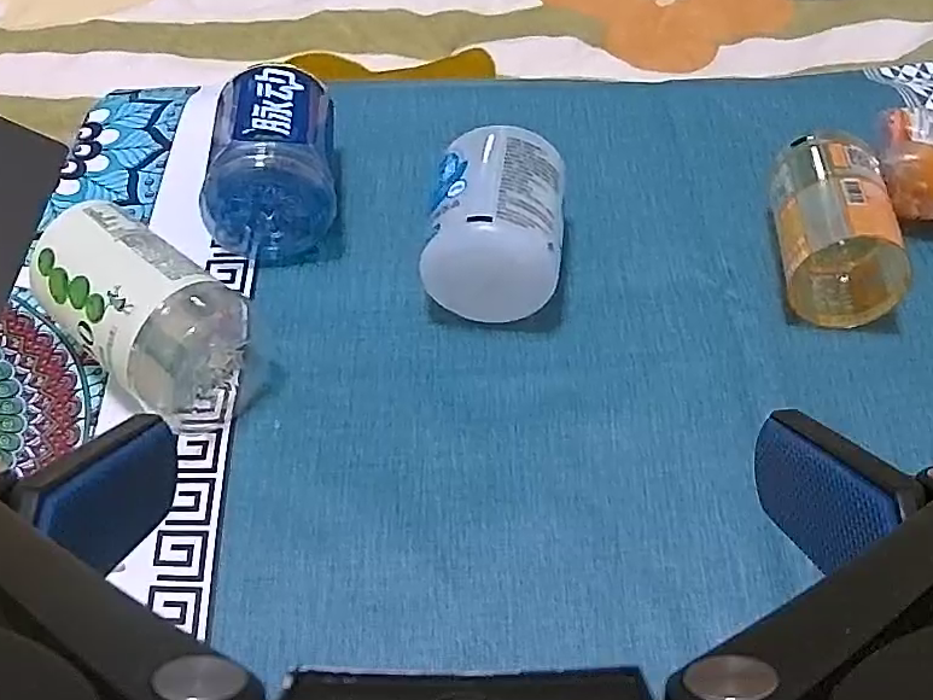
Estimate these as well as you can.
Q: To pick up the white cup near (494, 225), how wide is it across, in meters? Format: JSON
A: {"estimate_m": 0.057}
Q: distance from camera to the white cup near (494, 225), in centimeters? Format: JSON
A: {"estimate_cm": 37.2}
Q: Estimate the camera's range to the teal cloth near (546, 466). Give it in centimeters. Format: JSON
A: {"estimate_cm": 35.6}
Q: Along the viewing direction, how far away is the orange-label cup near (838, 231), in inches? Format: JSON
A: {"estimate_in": 14.5}
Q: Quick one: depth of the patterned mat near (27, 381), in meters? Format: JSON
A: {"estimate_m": 0.380}
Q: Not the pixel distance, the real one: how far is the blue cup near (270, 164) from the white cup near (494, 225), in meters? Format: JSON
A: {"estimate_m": 0.109}
